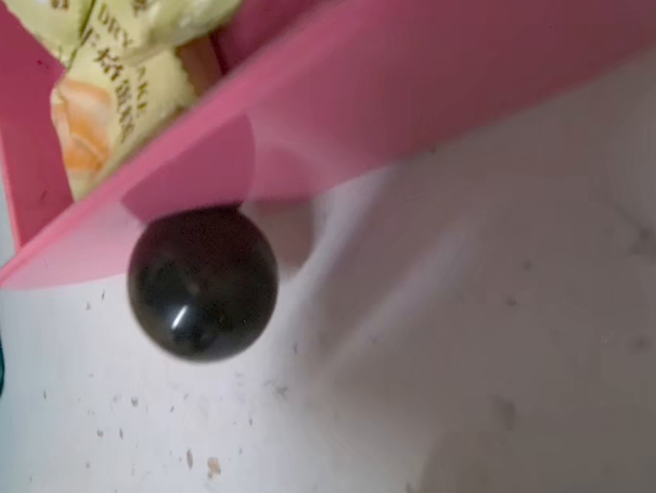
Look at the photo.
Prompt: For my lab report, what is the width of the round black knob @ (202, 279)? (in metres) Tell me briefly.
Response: Maybe 0.028m.

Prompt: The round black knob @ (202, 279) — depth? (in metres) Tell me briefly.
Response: I'd say 0.095m.

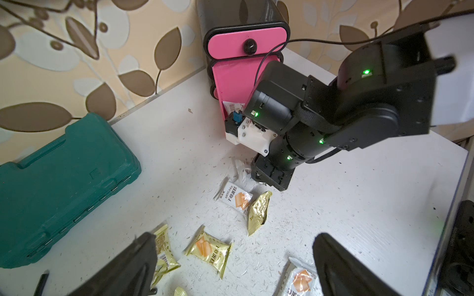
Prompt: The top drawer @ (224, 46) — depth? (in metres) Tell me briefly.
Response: I'd say 0.359m.

